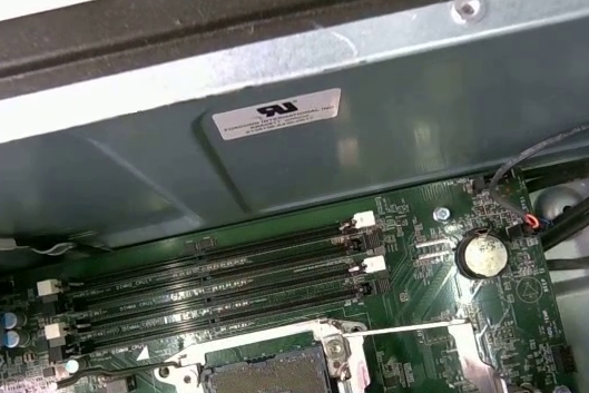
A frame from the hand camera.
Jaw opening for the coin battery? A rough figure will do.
around 1 in

